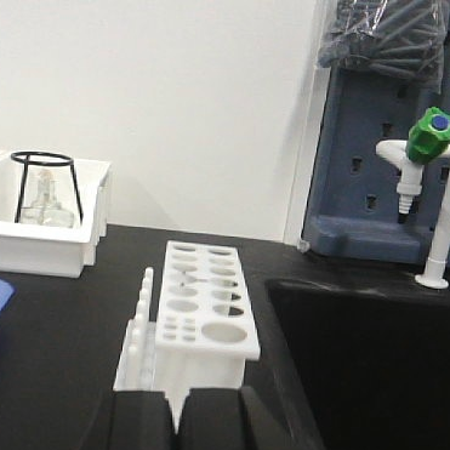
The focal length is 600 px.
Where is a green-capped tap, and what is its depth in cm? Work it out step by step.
Pixel: (433, 132)
Edge pixels: (415, 125), (446, 148)
Span in pixels = sqrt((446 - 415)**2 + (148 - 125)**2) = 39 px
Real span ~ 3.9 cm
Depth = focal length * real span / span in pixels = 600 * 3.9 / 39 = 60.0 cm
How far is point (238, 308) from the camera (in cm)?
45.2
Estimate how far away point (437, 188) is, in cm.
93.3
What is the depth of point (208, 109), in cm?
93.2
